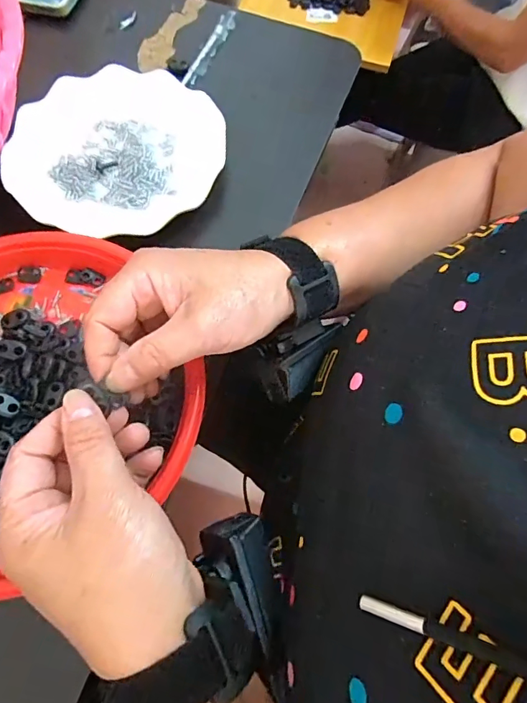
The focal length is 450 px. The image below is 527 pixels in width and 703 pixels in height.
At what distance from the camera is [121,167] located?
38.6 centimetres

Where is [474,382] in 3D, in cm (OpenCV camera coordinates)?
(8.8, 1.2, 19.5)

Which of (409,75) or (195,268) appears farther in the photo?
(409,75)

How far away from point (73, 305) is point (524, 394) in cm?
30.3

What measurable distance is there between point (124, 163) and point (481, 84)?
872 mm

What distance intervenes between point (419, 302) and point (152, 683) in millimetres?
202

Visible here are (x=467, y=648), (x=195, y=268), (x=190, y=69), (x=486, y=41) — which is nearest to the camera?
(x=467, y=648)

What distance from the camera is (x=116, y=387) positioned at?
0.23 m

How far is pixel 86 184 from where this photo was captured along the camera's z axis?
378 millimetres

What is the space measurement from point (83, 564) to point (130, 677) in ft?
0.14

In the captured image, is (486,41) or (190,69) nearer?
(190,69)

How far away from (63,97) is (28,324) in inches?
8.79

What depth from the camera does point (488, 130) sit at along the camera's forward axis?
1.01m

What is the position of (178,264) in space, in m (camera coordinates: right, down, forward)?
(-0.047, -0.048, 0.238)

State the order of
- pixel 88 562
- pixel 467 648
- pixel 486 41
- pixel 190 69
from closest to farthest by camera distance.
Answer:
1. pixel 467 648
2. pixel 88 562
3. pixel 190 69
4. pixel 486 41

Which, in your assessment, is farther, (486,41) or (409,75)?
(409,75)

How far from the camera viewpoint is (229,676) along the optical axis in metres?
0.19

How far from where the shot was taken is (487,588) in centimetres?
16.5

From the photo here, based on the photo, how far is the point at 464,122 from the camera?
1000mm

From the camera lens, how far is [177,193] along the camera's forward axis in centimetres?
37.7

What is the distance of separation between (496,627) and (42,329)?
0.31 metres

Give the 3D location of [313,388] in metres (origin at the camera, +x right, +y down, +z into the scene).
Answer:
(0.030, 0.021, 0.284)

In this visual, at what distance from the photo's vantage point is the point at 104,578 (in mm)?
185
